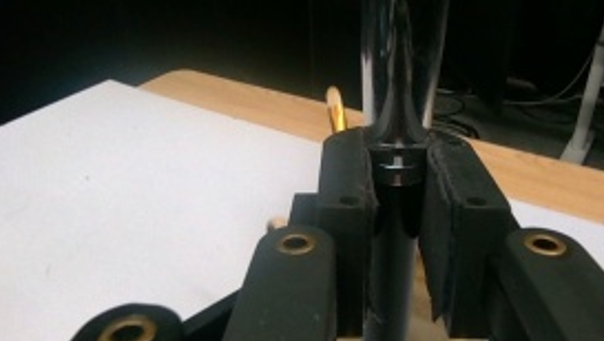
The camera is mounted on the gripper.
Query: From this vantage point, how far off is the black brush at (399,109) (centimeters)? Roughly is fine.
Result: Roughly 9 centimeters.
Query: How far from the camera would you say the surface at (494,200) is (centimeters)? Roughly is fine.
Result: Approximately 7 centimeters.
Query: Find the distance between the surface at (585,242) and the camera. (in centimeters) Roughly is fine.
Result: The camera is 29 centimeters from the surface at (585,242).
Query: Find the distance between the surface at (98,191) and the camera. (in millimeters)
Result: The surface at (98,191) sits about 391 millimeters away.
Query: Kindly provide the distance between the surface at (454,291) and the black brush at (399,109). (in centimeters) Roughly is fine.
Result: Straight line: 3 centimeters.
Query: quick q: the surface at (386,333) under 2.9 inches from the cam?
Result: no
